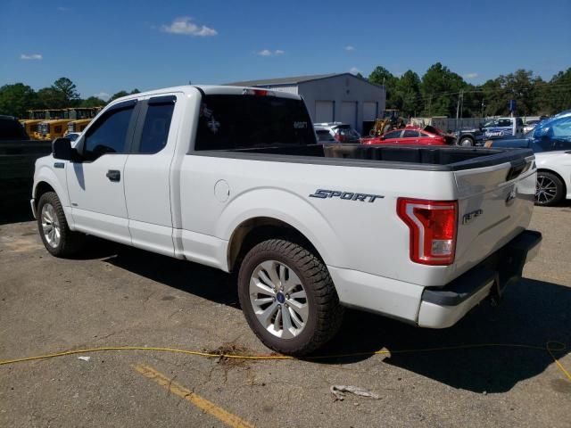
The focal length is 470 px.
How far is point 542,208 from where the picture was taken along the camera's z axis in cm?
910

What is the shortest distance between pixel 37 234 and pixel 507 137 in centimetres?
1102

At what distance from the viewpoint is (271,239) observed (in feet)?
11.3

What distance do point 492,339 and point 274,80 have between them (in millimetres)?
51504

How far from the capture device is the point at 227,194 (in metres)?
3.55

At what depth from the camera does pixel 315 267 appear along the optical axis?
3117 millimetres

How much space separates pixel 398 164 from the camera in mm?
2656

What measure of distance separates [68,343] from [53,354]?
0.57ft

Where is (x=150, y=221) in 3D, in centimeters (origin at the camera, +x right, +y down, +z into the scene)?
(-122, 7, 421)

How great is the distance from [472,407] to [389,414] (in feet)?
1.69

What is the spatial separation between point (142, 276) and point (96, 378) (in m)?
2.13

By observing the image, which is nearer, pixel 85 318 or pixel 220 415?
pixel 220 415

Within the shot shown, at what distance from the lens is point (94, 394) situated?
301 centimetres

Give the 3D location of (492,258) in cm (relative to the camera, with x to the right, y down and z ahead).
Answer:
(147, 31, 332)

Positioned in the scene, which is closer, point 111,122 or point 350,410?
point 350,410

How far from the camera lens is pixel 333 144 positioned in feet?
16.8

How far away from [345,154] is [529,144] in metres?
7.22

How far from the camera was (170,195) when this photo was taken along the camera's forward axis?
13.0 feet

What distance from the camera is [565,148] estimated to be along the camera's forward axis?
9.87 metres

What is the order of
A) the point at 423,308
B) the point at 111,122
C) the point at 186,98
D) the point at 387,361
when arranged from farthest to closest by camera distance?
the point at 111,122 → the point at 186,98 → the point at 387,361 → the point at 423,308

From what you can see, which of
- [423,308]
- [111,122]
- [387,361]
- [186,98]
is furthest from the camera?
[111,122]

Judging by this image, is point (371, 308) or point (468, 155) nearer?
point (371, 308)

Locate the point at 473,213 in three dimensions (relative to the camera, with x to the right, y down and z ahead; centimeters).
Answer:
(111, 0, 275)
